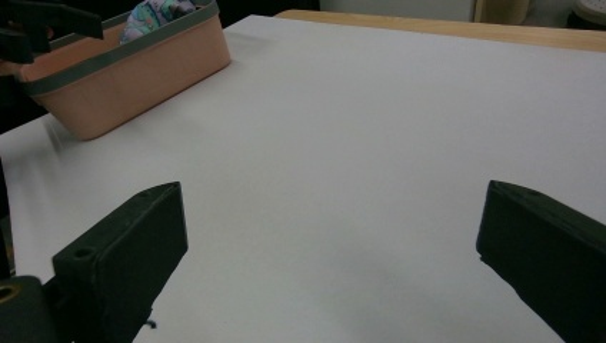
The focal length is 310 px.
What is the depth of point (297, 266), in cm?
19.5
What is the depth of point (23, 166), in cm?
38.7
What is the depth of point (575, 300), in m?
0.061
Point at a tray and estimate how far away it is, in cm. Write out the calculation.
Pixel: (129, 70)
Edges: (40, 103), (222, 29)
Span in the image = √((222 − 40)² + (103 − 29)²) = 196 px
Real span ≈ 24.0 cm
Distance = focal length × real span / span in the image = 310 × 24.0 / 196 = 38.0 cm
